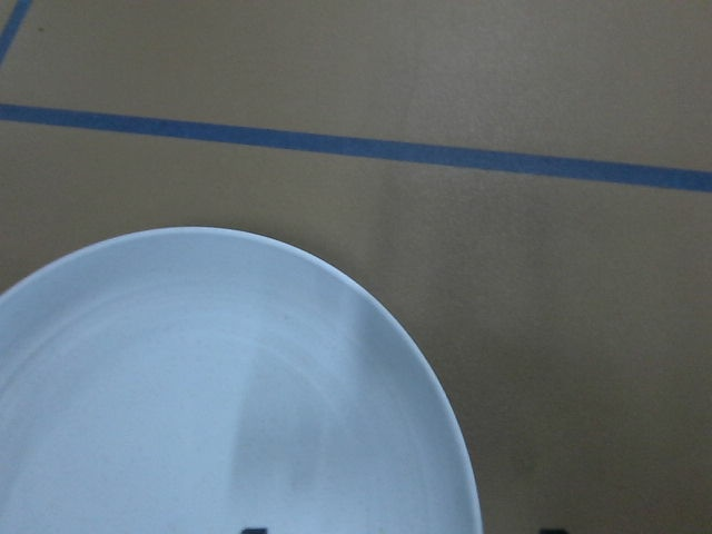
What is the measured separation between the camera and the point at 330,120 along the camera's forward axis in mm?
251

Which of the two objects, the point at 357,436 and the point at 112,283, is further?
the point at 112,283

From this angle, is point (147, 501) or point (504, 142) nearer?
point (147, 501)

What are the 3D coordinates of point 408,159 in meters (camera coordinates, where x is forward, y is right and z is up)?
(0.241, 0.024, 0.049)

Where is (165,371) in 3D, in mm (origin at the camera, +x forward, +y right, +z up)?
(215, -80, -44)

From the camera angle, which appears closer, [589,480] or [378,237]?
[589,480]

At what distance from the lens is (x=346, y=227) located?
23.3cm

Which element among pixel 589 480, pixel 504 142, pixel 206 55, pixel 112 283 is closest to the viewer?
pixel 589 480

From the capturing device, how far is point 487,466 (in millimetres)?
197

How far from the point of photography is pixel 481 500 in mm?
194

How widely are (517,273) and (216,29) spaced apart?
0.20m

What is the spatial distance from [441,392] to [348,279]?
52mm

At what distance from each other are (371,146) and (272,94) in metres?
0.06

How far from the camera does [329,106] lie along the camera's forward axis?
25.4 cm

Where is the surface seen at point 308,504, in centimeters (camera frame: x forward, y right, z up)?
(19.4, -1.8, -9.0)

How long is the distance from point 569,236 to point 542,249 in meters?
0.01

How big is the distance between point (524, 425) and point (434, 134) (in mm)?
135

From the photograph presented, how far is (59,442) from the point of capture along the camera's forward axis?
0.21m

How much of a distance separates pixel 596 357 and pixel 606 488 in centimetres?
4.9

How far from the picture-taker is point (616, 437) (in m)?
0.20

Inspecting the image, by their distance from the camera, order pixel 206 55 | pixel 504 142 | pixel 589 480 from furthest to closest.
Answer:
pixel 206 55
pixel 504 142
pixel 589 480

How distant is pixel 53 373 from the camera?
0.704 ft

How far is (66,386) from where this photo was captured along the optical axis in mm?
214
